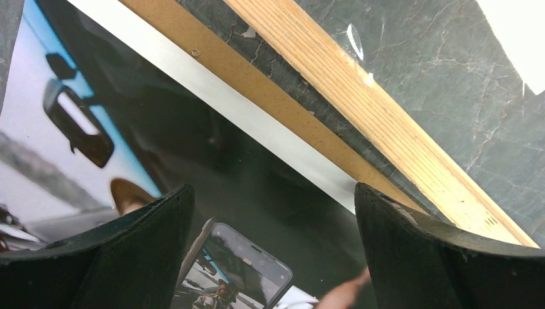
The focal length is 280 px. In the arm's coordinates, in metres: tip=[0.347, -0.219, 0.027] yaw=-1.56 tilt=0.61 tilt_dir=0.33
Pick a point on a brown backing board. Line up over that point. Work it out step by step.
Brown backing board: pixel (257, 80)
Going straight down, the gripper lands at: (278, 181)
Gap right in the image ~ -0.010 m
Gap up in the image ~ 0.056 m
Image right, in the arm's axes = (cos(yaw), sin(yaw)) = (cos(-1.56), sin(-1.56)) = (0.011, -1.000)
Image up, in the arm's axes = (-sin(yaw), cos(yaw)) = (1.000, 0.011)
Move = gap right * image right + gap up * image up = -0.010 * (0.011, -1.000) + 0.056 * (1.000, 0.011) = (0.056, 0.011) m
Target = tip + move = (0.347, -0.219) + (0.056, 0.011) = (0.403, -0.208) m
Distance to move = sqrt(0.056**2 + 0.011**2) = 0.057 m
Lined up to begin with (within 0.02 m)? 0.057 >= 0.02, so no
